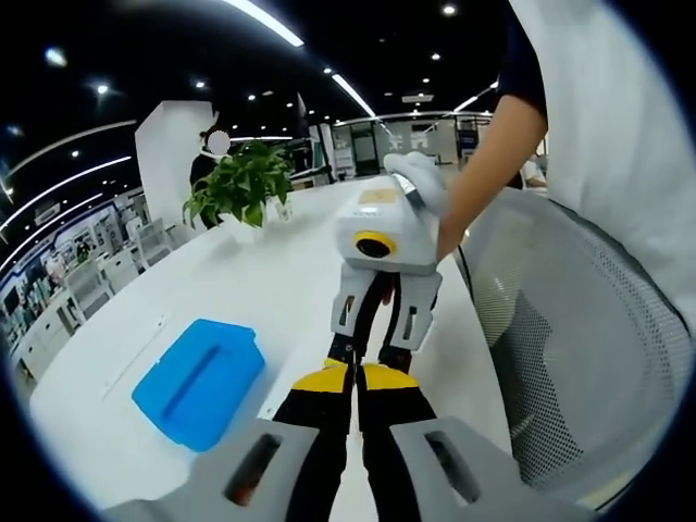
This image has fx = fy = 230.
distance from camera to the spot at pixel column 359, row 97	169 inches
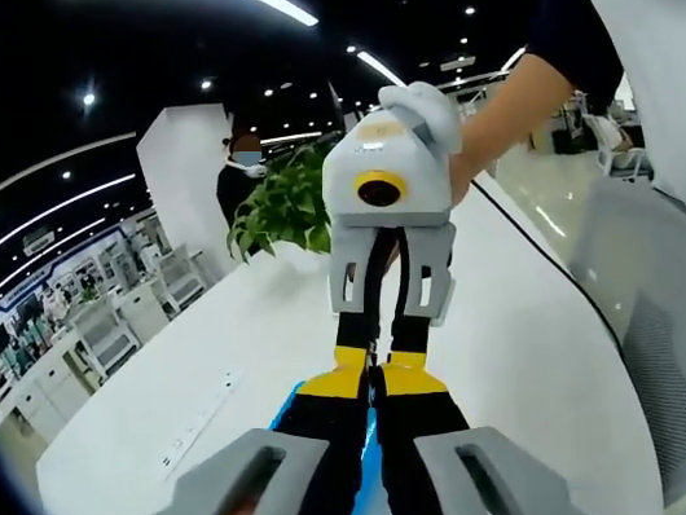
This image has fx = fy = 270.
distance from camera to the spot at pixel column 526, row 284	15 inches
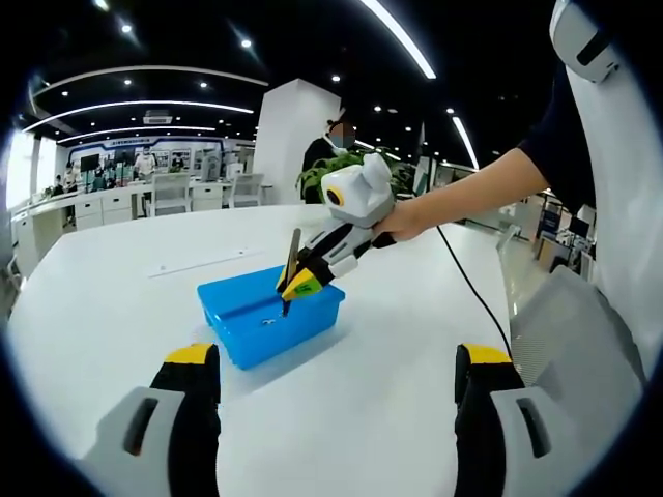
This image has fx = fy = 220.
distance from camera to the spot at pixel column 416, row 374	9 inches
